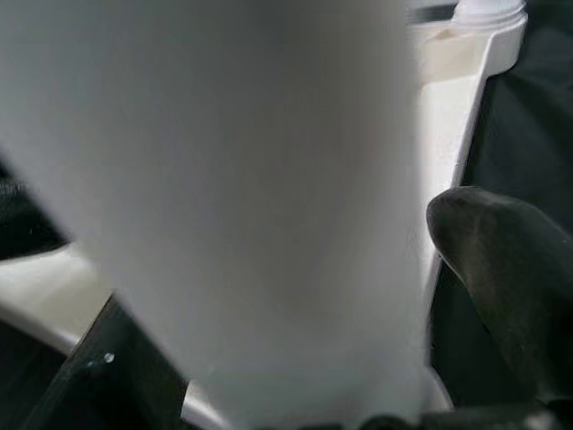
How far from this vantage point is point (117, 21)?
1.42 inches

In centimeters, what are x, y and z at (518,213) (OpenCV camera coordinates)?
(4.3, 0.0, 7.2)

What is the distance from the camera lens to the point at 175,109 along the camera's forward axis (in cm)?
4.4

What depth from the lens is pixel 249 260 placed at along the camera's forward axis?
5.7 centimetres

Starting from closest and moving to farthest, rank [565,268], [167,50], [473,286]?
[167,50] → [565,268] → [473,286]

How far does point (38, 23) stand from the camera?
0.036 meters

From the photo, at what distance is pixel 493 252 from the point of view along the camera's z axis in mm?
76

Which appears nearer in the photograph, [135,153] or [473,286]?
[135,153]

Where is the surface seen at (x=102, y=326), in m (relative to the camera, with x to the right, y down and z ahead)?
(-0.032, 0.019, 0.067)

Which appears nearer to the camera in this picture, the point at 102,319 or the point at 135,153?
the point at 135,153

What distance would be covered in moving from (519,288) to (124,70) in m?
0.071

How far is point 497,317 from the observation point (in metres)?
0.076

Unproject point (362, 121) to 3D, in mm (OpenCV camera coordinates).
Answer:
(11, -14, 56)

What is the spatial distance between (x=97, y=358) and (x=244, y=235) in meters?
0.031

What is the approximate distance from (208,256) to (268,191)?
0.51 inches

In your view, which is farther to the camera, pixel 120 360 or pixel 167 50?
pixel 120 360

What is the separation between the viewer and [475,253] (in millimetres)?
82

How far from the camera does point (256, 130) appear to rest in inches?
1.88

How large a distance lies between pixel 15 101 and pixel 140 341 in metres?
0.042

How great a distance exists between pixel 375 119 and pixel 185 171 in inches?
1.15

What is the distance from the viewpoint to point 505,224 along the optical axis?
0.233 feet

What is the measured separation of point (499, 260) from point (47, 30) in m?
0.080

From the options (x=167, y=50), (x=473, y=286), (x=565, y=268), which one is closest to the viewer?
(x=167, y=50)
